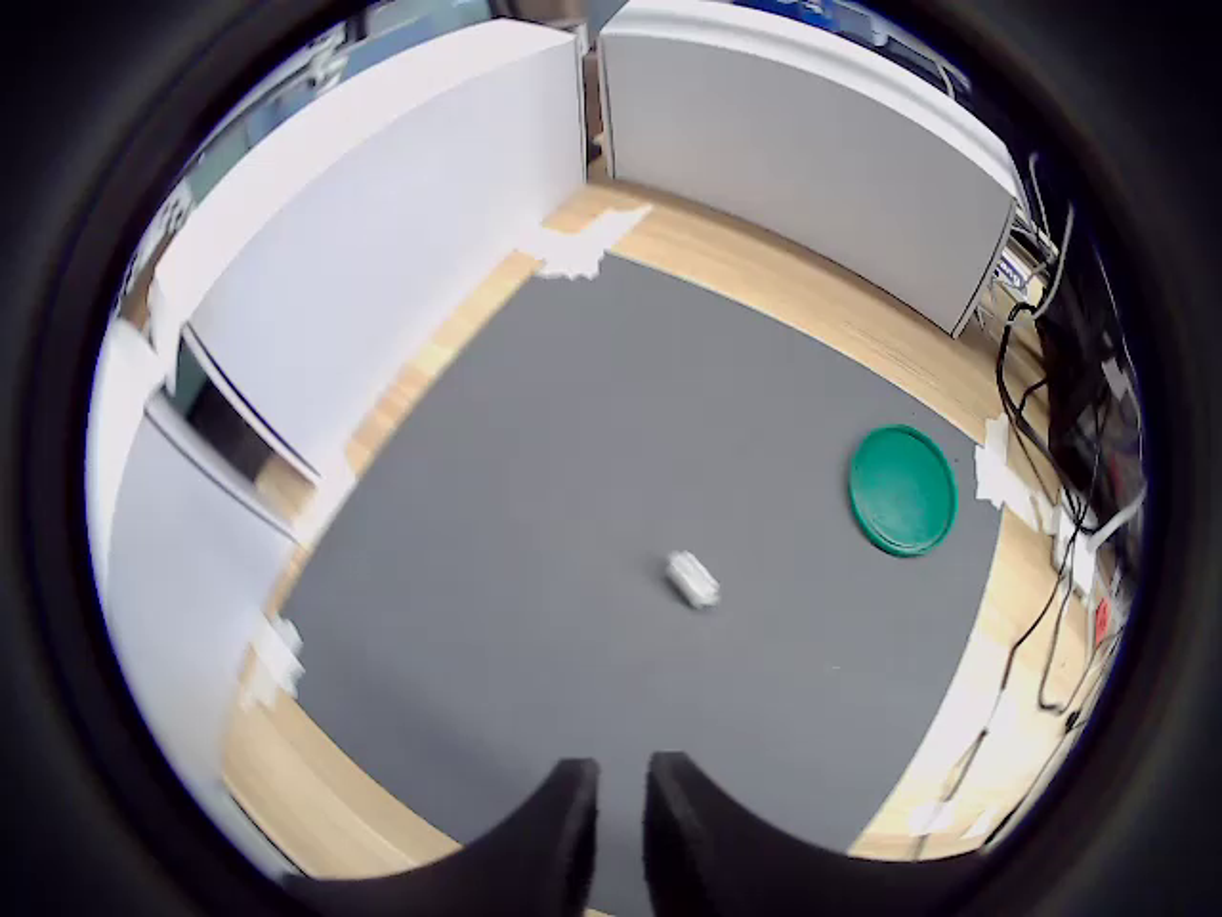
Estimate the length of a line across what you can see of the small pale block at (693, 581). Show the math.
Actual span ≈ 3.3 cm
Edges: (669, 554), (714, 604)
Span in pixels = √((714 - 669)² + (604 - 554)²) = 67 px
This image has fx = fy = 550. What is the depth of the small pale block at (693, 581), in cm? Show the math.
Depth = focal length × actual span / span in pixels = 550 × 3.3 / 67 = 27.1 cm
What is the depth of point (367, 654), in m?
0.259
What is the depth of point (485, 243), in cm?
35.2
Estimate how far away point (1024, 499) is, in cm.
28.0
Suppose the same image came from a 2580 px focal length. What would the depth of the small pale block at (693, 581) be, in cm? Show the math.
Depth = focal length × actual span / span in pixels = 2580 × 3.3 / 67 = 127.1 cm
